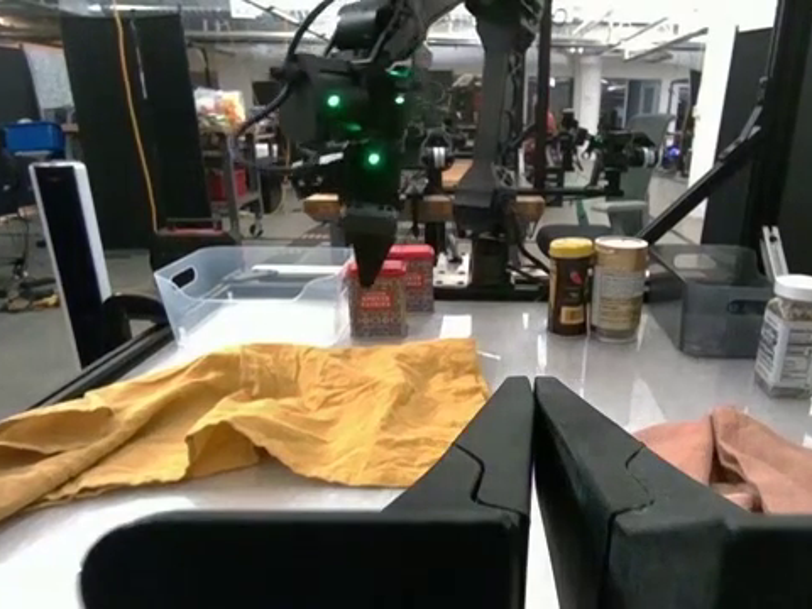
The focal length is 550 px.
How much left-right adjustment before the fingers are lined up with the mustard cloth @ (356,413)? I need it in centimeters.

Left 11.9 cm.

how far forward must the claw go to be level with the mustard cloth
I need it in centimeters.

30.1 cm.

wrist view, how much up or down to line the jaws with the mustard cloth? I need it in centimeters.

Down 18.1 cm.

